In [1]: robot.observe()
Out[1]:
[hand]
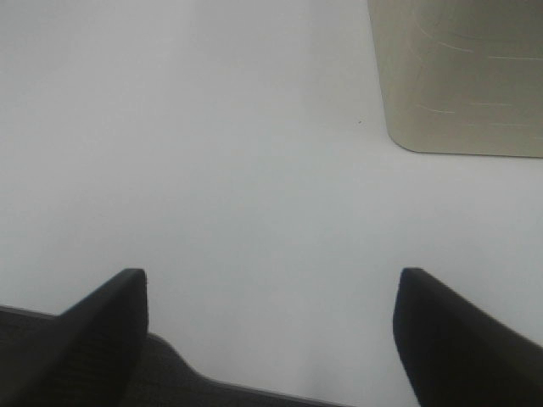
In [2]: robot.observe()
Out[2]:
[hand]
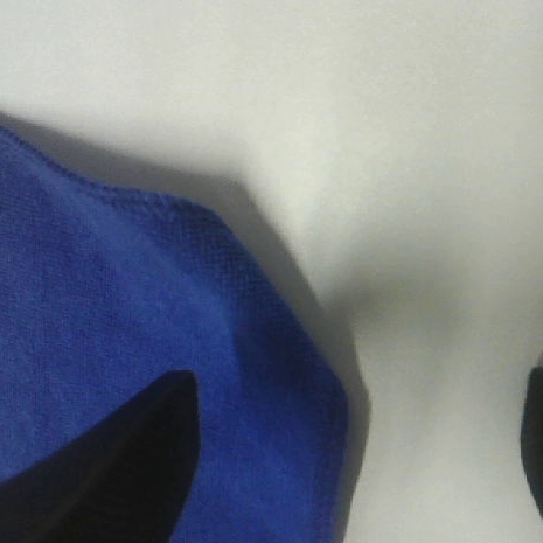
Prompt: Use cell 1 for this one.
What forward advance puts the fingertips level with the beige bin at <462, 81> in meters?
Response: 0.246

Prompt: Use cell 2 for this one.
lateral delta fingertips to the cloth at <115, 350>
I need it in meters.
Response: left 0.066

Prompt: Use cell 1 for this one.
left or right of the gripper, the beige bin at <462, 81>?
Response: right

